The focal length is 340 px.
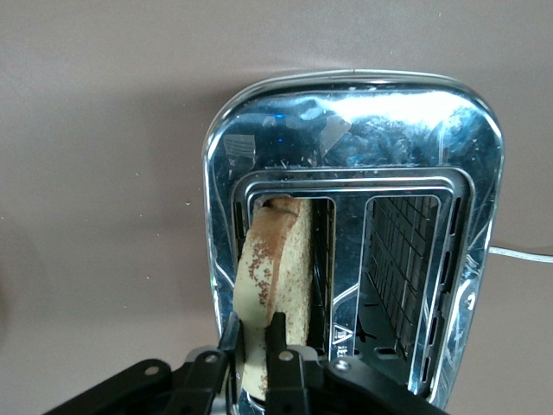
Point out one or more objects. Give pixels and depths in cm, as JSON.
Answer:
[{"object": "chrome toaster", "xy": [351, 129], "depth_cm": 15.1}, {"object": "toast", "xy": [278, 259], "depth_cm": 14.7}]

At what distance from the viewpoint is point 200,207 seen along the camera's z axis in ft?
1.204

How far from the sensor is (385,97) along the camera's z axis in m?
0.147

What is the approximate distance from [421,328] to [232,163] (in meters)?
0.153

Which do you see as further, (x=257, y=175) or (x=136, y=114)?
(x=136, y=114)

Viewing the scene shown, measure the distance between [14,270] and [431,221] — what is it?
1.527 ft

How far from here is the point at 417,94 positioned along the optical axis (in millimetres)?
147

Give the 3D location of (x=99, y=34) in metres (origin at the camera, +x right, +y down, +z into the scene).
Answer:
(-0.164, -0.160, 0.303)

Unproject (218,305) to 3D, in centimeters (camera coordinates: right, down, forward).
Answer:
(-3.6, 5.8, 19.9)

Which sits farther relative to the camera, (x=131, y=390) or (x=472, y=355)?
(x=472, y=355)

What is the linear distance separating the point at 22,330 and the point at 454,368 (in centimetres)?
50.8

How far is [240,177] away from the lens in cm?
16.1

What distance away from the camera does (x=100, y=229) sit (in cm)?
37.9

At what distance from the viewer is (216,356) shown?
120 millimetres

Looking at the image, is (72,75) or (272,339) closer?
(272,339)

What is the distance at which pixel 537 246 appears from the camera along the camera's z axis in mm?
377

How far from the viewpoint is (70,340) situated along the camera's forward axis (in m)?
0.443

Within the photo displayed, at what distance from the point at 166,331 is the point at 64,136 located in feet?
0.863
